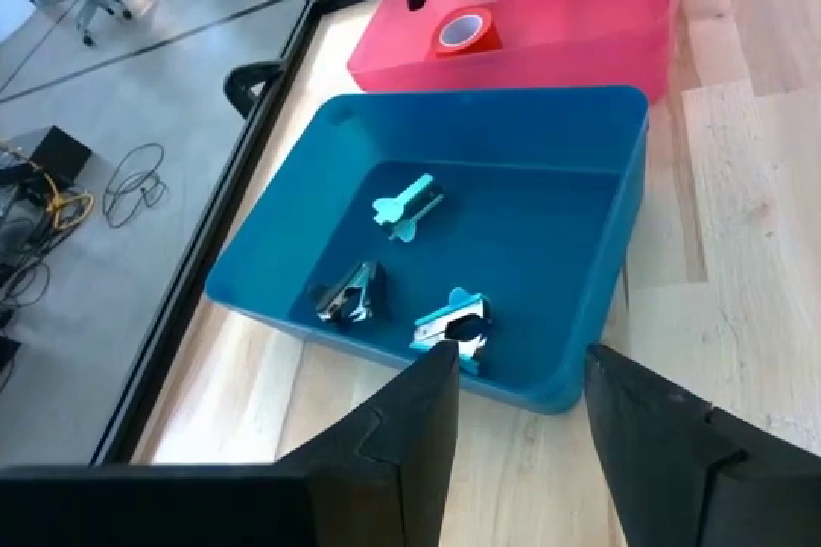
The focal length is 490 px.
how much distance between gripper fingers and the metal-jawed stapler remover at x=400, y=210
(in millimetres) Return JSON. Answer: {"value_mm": 261}
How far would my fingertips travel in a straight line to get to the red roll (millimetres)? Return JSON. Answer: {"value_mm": 413}
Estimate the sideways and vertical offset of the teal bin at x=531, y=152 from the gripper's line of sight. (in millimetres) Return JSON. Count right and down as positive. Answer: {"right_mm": 27, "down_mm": -20}
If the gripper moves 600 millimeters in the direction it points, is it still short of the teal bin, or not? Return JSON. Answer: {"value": false}
